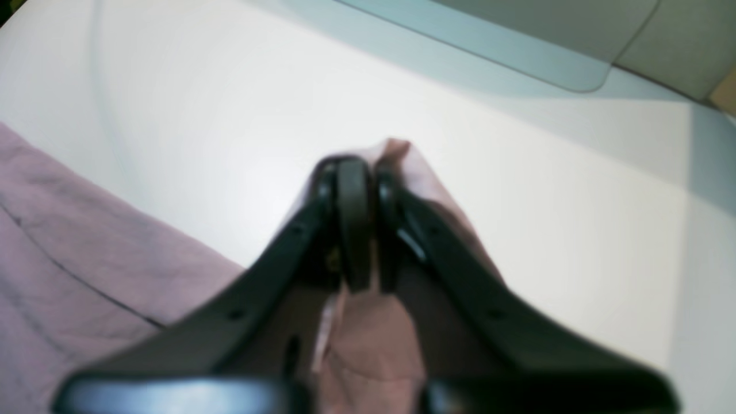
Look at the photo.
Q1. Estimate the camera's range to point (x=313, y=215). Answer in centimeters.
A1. About 9.0 centimeters.

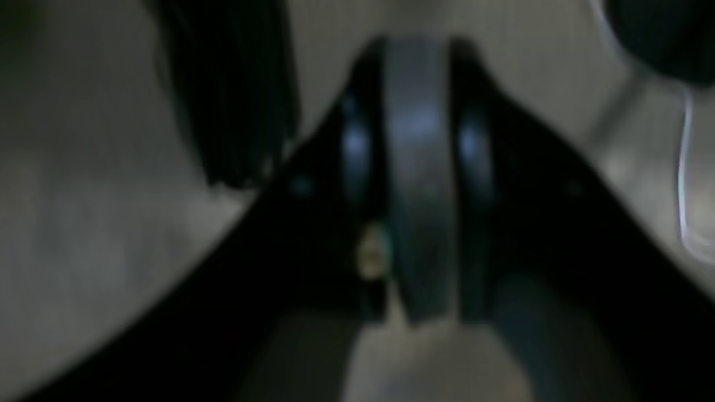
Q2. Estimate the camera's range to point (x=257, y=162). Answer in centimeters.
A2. About 71.8 centimeters.

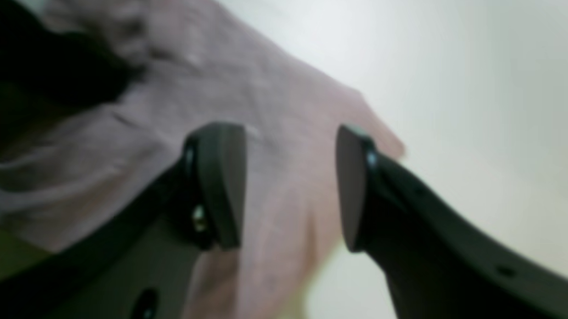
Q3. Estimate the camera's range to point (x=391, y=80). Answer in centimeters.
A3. About 20.5 centimeters.

